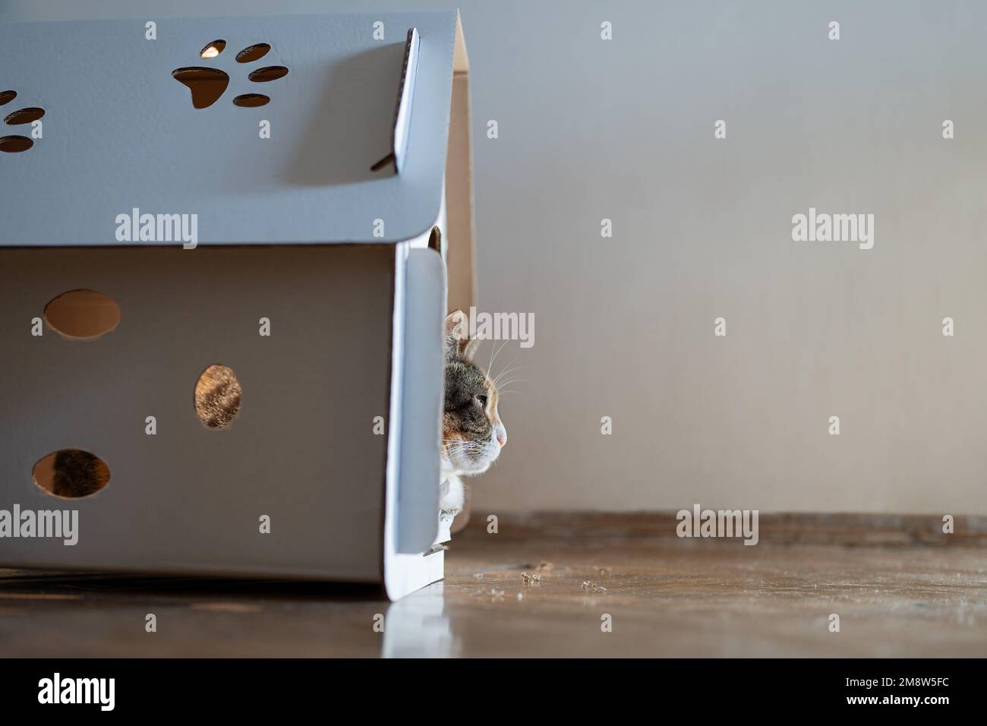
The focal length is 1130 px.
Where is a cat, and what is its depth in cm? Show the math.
Position in the image: (467, 417)
Edges: (457, 514), (465, 314)
Size in pixels = √((465 − 457)² + (514 − 314)²) = 200 px
Real size ≈ 15.4 cm
Distance from the camera = focal length × real size ÷ size in pixels = 1130 × 15.4 ÷ 200 = 87.0 cm
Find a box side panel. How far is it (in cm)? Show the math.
Position in the image: (421, 403)
Edges: (415, 551), (427, 249)
Size in pixels = √((427 − 415)² + (551 − 249)²) = 302 px
Real size ≈ 17.5 cm
Distance from the camera = focal length × real size ÷ size in pixels = 1130 × 17.5 ÷ 302 = 65.5 cm
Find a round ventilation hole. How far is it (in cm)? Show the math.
Position in the image: (71, 473)
Edges: (32, 472), (108, 474)
Size in pixels = √((108 − 32)² + (474 − 472)²) = 76 px
Real size ≈ 5.1 cm
Distance from the camera = focal length × real size ÷ size in pixels = 1130 × 5.1 ÷ 76 = 75.8 cm
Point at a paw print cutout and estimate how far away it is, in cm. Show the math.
Position in the image: (220, 79)
Edges: (175, 79), (287, 69)
Size in pixels = √((287 − 175)² + (79 − 69)²) = 112 px
Real size ≈ 7.5 cm
Distance from the camera = focal length × real size ÷ size in pixels = 1130 × 7.5 ÷ 112 = 75.7 cm
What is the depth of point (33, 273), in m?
0.70
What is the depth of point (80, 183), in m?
0.67
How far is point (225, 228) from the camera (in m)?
0.64
